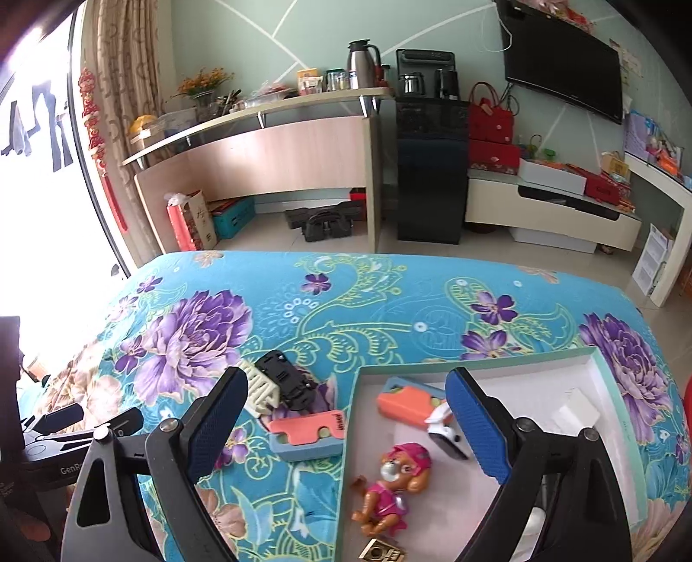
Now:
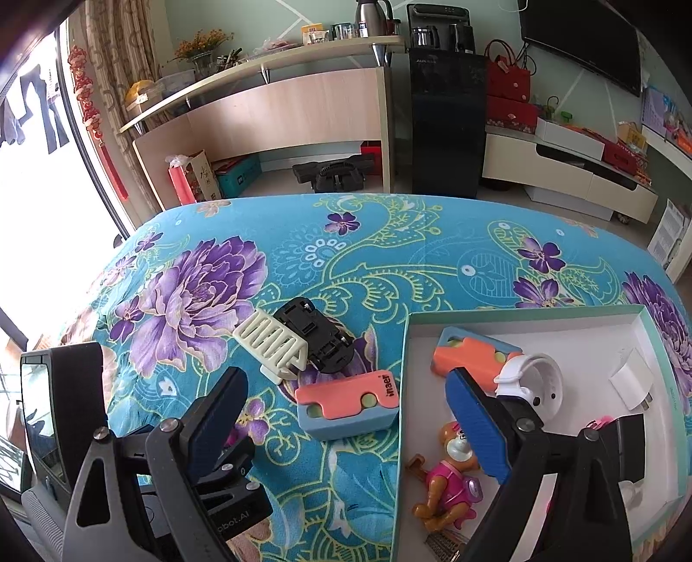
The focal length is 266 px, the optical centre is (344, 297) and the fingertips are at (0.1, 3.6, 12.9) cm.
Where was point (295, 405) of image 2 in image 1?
[269, 434]
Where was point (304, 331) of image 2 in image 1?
[278, 377]
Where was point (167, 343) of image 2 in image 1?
[167, 379]
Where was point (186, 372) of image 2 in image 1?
[184, 403]
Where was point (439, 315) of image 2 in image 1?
[385, 368]
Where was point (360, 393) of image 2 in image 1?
[317, 427]
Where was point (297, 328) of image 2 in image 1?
[272, 374]
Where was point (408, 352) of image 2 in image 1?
[356, 397]
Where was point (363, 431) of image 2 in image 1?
[321, 456]
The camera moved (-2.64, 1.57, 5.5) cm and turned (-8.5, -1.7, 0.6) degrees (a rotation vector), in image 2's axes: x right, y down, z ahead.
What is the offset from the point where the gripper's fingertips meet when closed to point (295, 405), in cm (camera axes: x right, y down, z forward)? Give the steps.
Same point in image 1: (269, 434)
Lens distortion: too large to triangulate
Depth ~ 18.6 cm
Right of the camera ~ -3.7 cm
Down from the camera ~ 8.2 cm
From the fingertips = (right, down, depth) - fingertips = (-3.7, 8.2, 18.6) - (0.1, 3.6, 12.9) = (-3.8, 4.6, 5.7) cm
Would closing now pinch that exact spot? no
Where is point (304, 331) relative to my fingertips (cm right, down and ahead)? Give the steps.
Same point in image 1: (278, 377)
Lens distortion: too large to triangulate
Depth ~ 20.3 cm
Right of the camera = (x - centre x) * depth / focal length = (304 - 344) * 20.3 / 266 = -3.1 cm
Down from the camera = (y - centre y) * depth / focal length = (331 - 297) * 20.3 / 266 = 2.6 cm
From the fingertips = (right, down, depth) - fingertips = (-3.1, 2.6, 20.3) - (0.1, 3.6, 12.9) = (-3.2, -1.0, 7.4) cm
Would closing now pinch that exact spot? no
